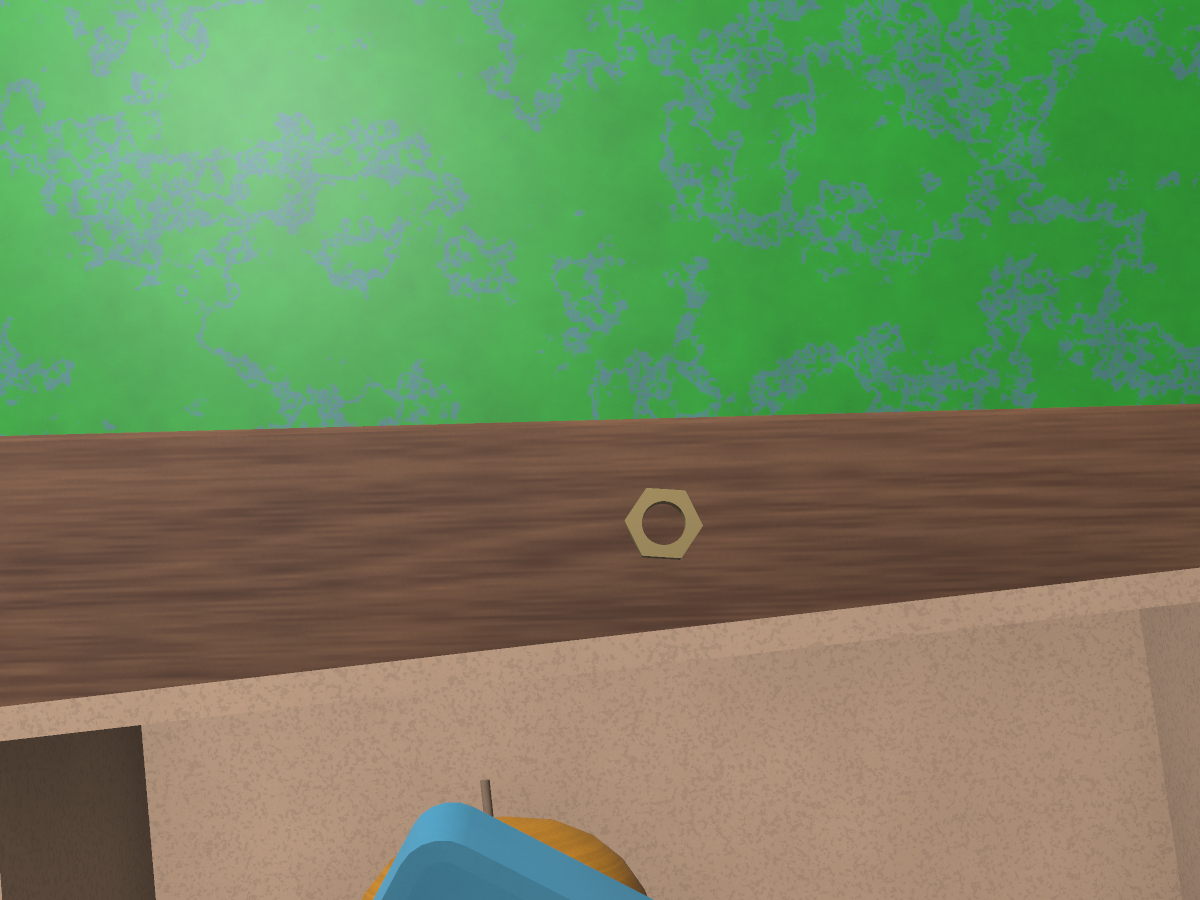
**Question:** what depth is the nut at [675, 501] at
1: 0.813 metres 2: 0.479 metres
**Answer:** 2: 0.479 metres

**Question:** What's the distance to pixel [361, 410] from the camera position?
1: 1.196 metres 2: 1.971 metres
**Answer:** 1: 1.196 metres

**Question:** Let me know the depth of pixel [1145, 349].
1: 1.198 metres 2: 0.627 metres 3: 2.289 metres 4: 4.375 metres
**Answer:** 1: 1.198 metres

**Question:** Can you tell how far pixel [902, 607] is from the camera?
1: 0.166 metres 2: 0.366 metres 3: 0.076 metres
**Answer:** 2: 0.366 metres

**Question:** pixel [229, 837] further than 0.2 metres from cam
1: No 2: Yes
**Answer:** 2: Yes

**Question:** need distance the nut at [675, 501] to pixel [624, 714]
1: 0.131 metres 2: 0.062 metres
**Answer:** 2: 0.062 metres

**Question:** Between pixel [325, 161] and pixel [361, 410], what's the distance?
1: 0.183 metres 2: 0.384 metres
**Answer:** 1: 0.183 metres

